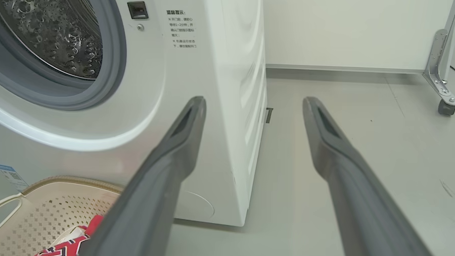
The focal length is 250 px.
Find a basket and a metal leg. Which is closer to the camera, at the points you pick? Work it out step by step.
Basket: pixel (61, 202), depth ≈ 49.0 cm
Metal leg: pixel (432, 72), depth ≈ 83.6 cm
Compare the depths: 49.0 < 83.6
Closer to the camera: basket
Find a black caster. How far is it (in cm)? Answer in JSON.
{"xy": [445, 110], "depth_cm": 75.0}
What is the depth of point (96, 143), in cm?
42.6
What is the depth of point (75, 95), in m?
0.384
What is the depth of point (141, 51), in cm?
32.2
